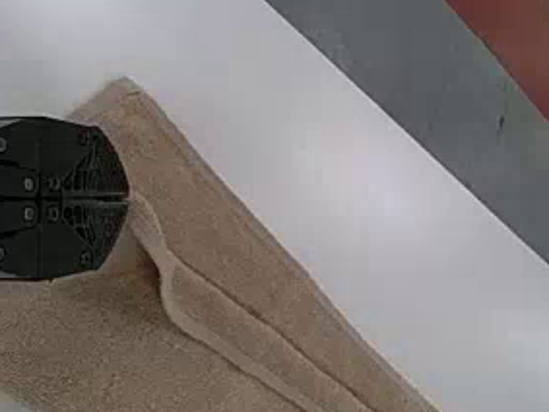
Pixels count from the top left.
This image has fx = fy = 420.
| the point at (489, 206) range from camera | 72.2in |
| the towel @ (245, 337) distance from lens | 11.9in |
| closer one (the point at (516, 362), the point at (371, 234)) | The point at (371, 234) |
